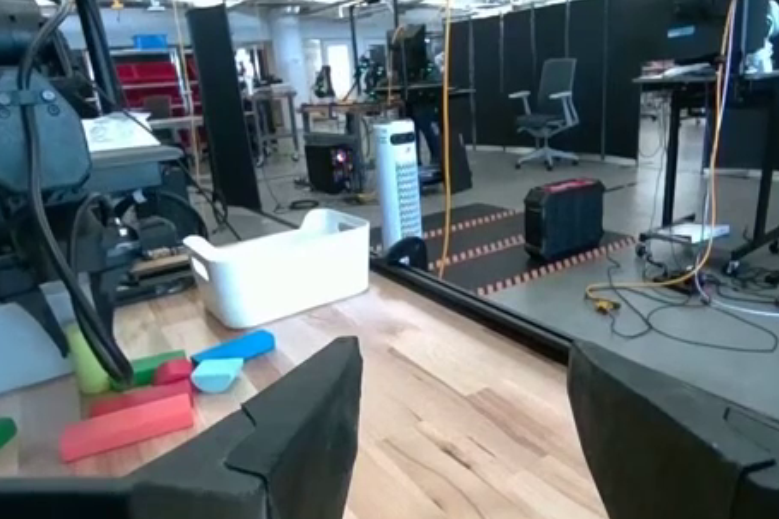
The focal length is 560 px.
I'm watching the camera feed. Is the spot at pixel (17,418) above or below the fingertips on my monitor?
below
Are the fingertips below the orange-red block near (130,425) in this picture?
no
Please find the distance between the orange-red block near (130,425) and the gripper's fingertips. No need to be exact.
39 cm
